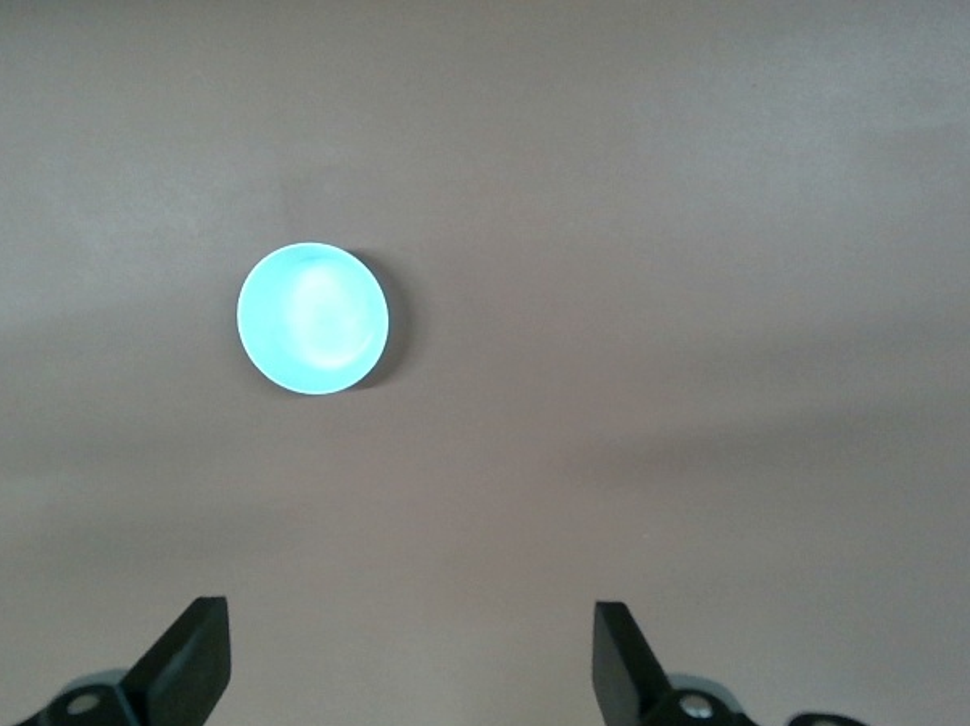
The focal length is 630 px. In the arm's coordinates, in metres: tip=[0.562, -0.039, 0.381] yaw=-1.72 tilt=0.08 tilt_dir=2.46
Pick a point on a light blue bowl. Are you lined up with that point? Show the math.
Light blue bowl: at (313, 317)
Spot straight below the gripper: (459, 375)
Gap right in the picture ≈ -0.124 m
Gap up in the picture ≈ 0.051 m
Picture right, in the arm's axes = (cos(yaw), sin(yaw)) = (cos(-1.72), sin(-1.72)) = (-0.149, -0.989)
Picture up, in the arm's axes = (-sin(yaw), cos(yaw)) = (0.989, -0.149)
Move = gap right × picture right + gap up × picture up = -0.124 × (-0.149, -0.989) + 0.051 × (0.989, -0.149) = (0.069, 0.115) m
New position = tip + move = (0.562, -0.039) + (0.069, 0.115) = (0.631, 0.076) m
Distance to move = √(0.069² + 0.115²) = 0.134 m
Lined up (within 0.02 m)? 0.134 ≥ 0.02, so no
